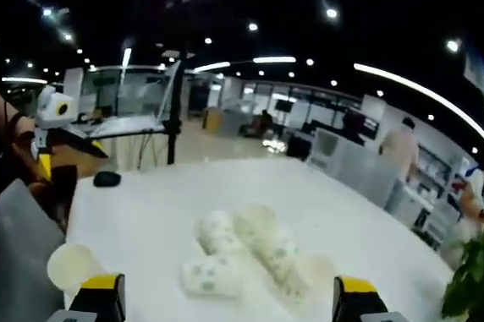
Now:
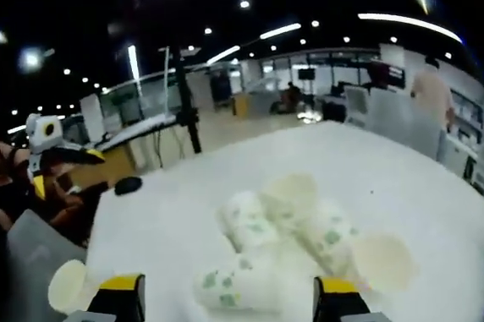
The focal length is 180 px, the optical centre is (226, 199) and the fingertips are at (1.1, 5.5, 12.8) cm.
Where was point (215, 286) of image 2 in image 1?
[201, 274]
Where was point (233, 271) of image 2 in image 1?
[215, 265]
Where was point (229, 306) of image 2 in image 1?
[208, 291]
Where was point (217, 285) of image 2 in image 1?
[203, 273]
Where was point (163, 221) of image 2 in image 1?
[144, 221]
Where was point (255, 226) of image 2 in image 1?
[228, 237]
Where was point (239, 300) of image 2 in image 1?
[216, 286]
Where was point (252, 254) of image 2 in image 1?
[226, 256]
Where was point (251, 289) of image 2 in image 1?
[227, 279]
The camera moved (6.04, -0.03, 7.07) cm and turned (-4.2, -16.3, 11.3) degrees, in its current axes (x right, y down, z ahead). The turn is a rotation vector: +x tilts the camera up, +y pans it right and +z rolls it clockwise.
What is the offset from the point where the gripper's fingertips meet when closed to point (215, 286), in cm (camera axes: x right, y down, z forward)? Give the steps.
In image 1: (201, 274)
Lens distortion: small
Corrected for the turn = (201, 274) rotated by (4.2, 16.3, -11.3) degrees = (266, 258)
Disparity in x = 266 - 215 = 51 px
Pixels from centre = 266 - 226 = 40 px
Depth = (focal length * move right - pixels from centre * move ahead) / disparity = (180 * 6.04 - 40 * 7.07) / 51 = (1087.2 - 282.8) / 51 = 804.4 / 51 = 15.8 cm
Right of the camera ~ -1.1 cm
Down from the camera ~ 8.4 cm
From the fingertips = (right, down, depth) - fingertips = (-1.1, 8.4, 15.8) - (1.1, 5.5, 12.8) = (-2.2, 2.9, 3.0) cm
Between the fingers? no
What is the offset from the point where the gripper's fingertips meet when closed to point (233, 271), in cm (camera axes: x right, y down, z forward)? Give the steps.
In image 1: (215, 265)
Lens distortion: small
Corrected for the turn = (215, 265) rotated by (4.2, 16.3, -11.3) degrees = (278, 248)
Disparity in x = 278 - 233 = 45 px
Pixels from centre = 278 - 226 = 52 px
Depth = (focal length * move right - pixels from centre * move ahead) / disparity = (180 * 6.04 - 52 * 7.07) / 45 = (1087.2 - 367.64) / 45 = 719.56 / 45 = 16.0 cm
Right of the camera ~ 0.6 cm
Down from the camera ~ 6.9 cm
From the fingertips = (right, down, depth) - fingertips = (0.6, 6.9, 16.0) - (1.1, 5.5, 12.8) = (-0.5, 1.4, 3.2) cm
Between the fingers? no
